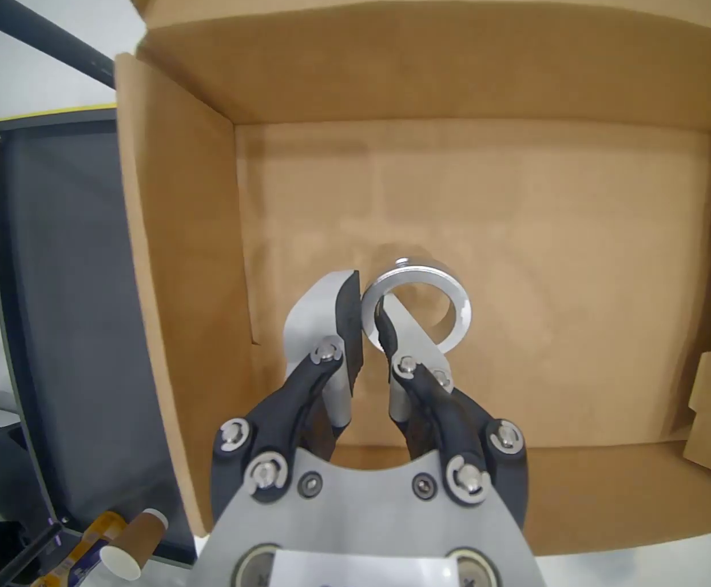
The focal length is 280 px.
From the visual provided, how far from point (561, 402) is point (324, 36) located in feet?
0.760

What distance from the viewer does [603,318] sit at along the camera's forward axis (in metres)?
0.160

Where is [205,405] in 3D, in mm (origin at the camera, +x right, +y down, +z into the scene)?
(-70, 52, 125)

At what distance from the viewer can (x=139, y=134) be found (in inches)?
3.54

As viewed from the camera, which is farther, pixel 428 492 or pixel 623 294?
pixel 623 294

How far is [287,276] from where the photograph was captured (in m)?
0.167

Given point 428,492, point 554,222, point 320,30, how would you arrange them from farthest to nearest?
1. point 554,222
2. point 320,30
3. point 428,492

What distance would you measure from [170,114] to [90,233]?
376 mm

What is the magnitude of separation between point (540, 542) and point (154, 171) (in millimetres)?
250

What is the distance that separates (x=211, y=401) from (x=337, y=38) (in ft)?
0.523

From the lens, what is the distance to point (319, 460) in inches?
2.60

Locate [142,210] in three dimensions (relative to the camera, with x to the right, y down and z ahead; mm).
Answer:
(-74, -29, 93)

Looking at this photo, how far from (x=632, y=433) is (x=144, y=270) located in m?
0.298

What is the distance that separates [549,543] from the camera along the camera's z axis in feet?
0.431

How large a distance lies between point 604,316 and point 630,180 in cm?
8.1

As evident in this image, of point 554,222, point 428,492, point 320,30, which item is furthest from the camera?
point 554,222

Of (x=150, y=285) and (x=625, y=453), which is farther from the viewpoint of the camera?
(x=625, y=453)

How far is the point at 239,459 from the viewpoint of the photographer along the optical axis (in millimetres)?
67

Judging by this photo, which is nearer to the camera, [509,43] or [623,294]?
[509,43]

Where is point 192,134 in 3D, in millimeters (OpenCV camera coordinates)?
(-70, -68, 115)

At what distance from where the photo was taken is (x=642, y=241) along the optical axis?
14.9 centimetres

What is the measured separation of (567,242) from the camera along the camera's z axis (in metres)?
0.153

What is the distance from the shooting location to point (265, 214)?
15.9 centimetres
